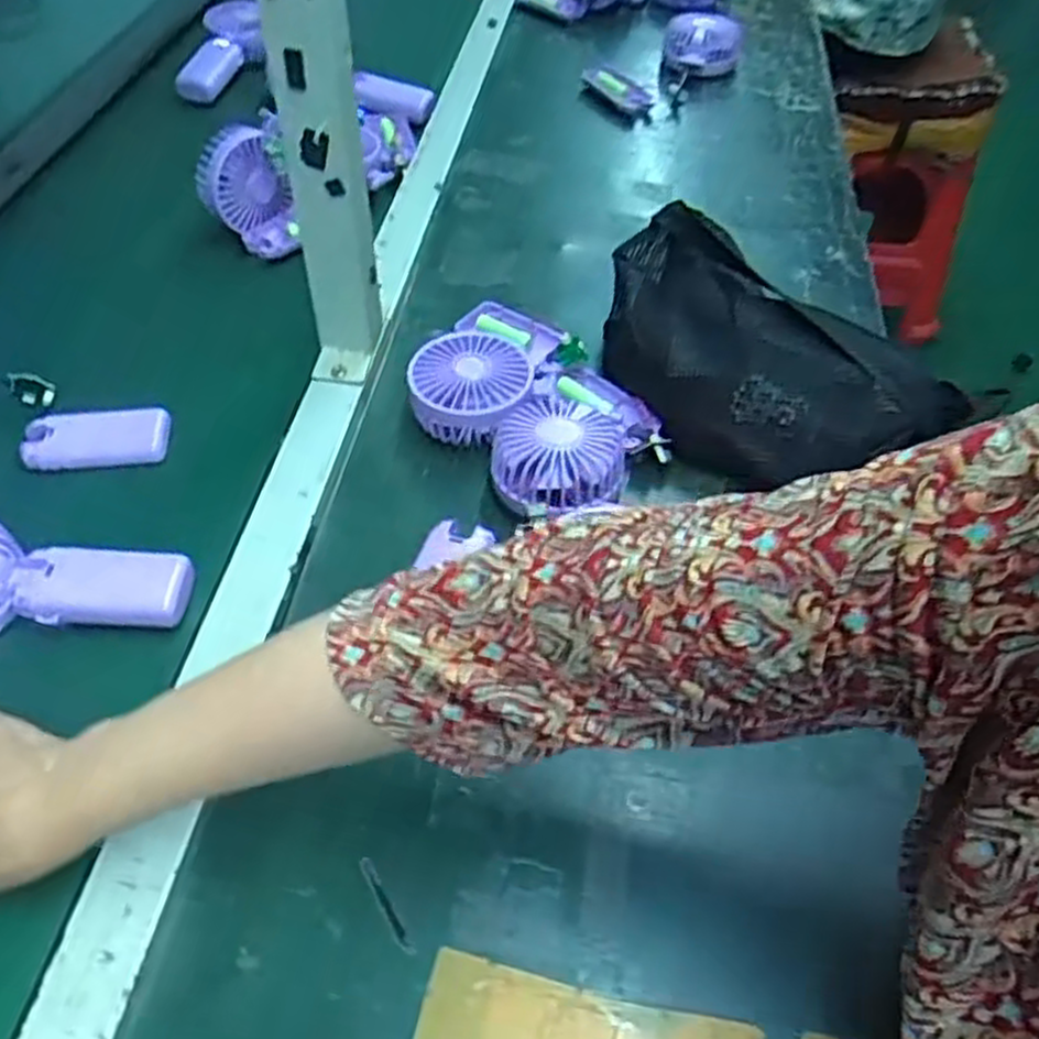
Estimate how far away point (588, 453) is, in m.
0.562
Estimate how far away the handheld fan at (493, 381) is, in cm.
63.9
